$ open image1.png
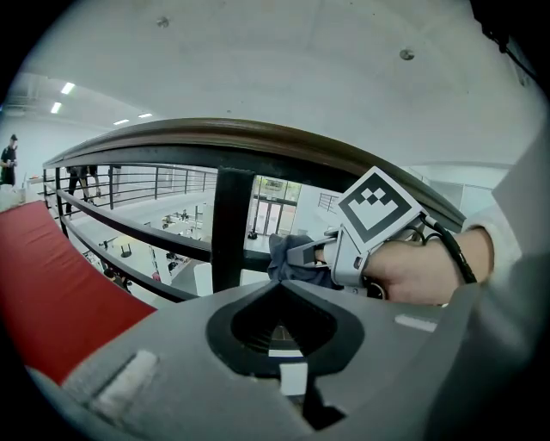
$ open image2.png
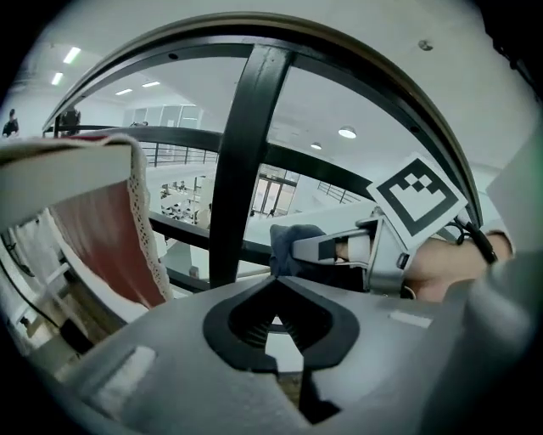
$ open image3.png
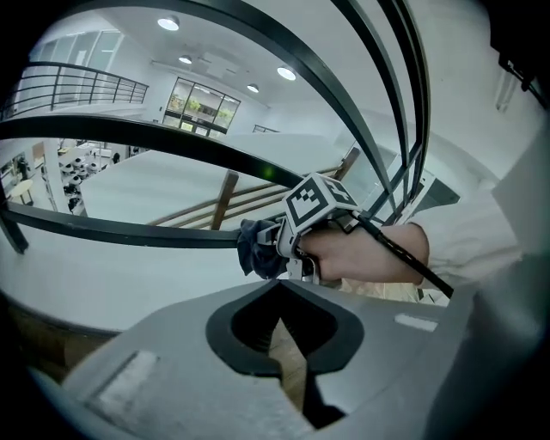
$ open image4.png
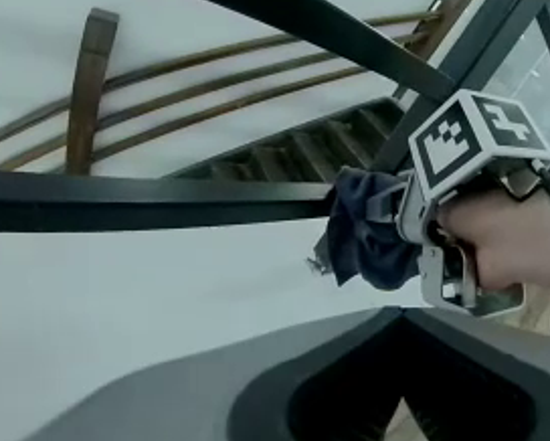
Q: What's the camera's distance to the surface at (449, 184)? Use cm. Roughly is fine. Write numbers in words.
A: Eighteen centimetres
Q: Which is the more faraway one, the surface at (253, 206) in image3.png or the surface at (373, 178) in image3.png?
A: The surface at (373, 178) in image3.png
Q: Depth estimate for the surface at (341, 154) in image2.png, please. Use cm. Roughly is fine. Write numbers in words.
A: Five hundred twenty-nine centimetres
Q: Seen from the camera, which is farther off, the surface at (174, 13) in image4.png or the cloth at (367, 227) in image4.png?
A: The surface at (174, 13) in image4.png
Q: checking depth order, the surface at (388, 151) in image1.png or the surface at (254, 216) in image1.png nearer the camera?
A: The surface at (388, 151) in image1.png
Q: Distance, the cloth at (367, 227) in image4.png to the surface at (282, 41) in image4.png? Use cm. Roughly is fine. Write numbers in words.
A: One hundred sixty-two centimetres
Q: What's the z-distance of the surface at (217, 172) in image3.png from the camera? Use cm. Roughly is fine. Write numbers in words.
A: One hundred fifty-three centimetres
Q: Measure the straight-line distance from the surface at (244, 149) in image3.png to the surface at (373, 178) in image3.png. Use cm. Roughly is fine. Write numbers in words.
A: Three hundred ninety-eight centimetres
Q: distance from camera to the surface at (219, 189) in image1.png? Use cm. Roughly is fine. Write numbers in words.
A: Nineteen centimetres
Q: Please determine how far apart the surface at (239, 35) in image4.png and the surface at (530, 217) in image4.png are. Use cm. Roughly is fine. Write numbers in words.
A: One hundred seventy-three centimetres
